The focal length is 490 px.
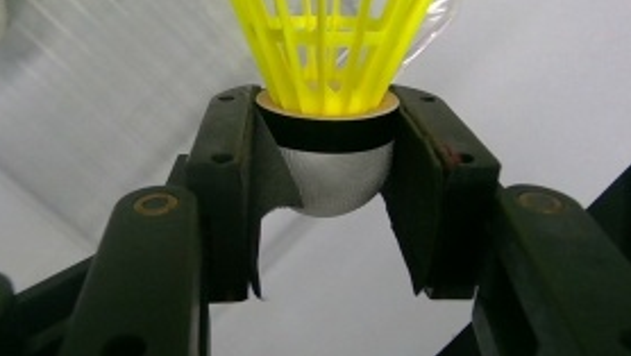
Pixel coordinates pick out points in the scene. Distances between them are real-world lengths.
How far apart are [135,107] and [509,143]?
0.166 m

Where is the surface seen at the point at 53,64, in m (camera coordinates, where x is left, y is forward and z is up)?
(0.101, 0.184, 0.044)

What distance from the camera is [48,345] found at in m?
0.061

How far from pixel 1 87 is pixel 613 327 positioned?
0.205 meters

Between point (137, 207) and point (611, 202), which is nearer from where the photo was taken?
point (137, 207)

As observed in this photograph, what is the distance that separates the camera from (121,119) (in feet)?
0.635

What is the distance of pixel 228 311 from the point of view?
8.67 inches

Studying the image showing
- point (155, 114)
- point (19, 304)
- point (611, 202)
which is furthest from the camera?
point (611, 202)

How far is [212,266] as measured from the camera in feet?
0.267

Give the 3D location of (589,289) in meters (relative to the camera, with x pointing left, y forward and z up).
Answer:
(-0.033, 0.061, -0.013)

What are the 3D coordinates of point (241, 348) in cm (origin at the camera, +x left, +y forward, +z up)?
(3.4, 22.5, -7.7)

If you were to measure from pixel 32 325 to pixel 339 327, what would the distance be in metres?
0.182

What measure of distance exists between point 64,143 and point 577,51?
22.7 centimetres

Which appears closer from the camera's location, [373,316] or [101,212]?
[101,212]

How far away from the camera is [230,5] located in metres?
0.192

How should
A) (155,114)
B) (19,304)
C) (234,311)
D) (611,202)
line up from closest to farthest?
(19,304)
(155,114)
(234,311)
(611,202)

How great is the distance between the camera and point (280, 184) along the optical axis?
0.324ft

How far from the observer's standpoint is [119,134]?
0.195 meters

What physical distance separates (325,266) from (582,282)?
167mm

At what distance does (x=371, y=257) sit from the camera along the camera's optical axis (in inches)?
8.98

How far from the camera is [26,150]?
0.620 ft

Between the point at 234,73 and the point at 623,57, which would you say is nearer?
the point at 234,73

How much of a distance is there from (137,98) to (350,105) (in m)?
0.137
